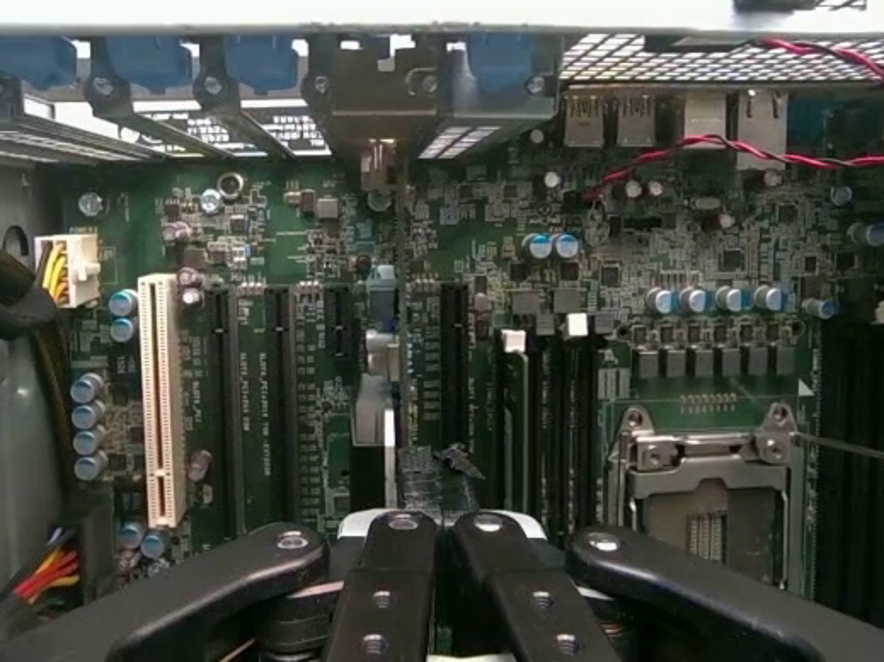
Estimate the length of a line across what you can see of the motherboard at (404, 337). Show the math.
True size ≈ 27.3 cm
Endpoints: (73, 333), (821, 344)
Size in pixels = √((821 − 73)² + (344 − 333)²) = 748 px
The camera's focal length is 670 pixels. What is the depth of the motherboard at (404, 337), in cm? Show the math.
Distance from the camera = focal length × true size ÷ size in pixels = 670 × 27.3 ÷ 748 = 24.5 cm
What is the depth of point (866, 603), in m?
0.255
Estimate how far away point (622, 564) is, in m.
0.096
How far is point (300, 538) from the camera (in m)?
0.102
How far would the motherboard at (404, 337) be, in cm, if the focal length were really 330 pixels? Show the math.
Distance from the camera = focal length × true size ÷ size in pixels = 330 × 27.3 ÷ 748 = 12.0 cm
